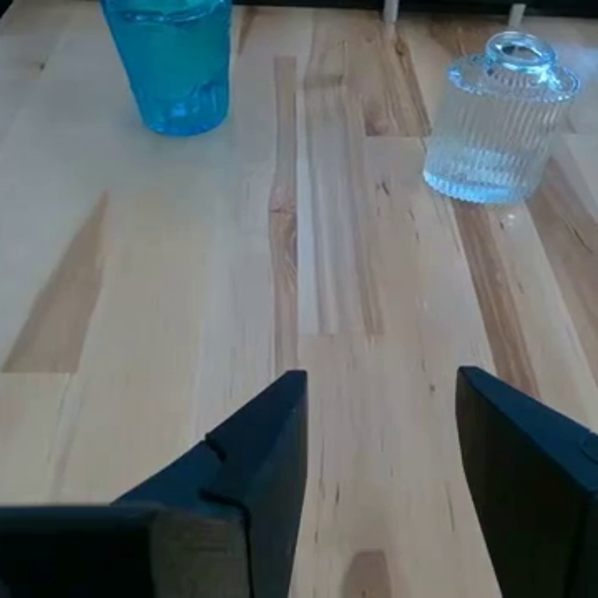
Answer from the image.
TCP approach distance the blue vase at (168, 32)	21.6 centimetres
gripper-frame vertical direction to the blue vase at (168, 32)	Up
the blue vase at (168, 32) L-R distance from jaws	Left by 9.7 centimetres
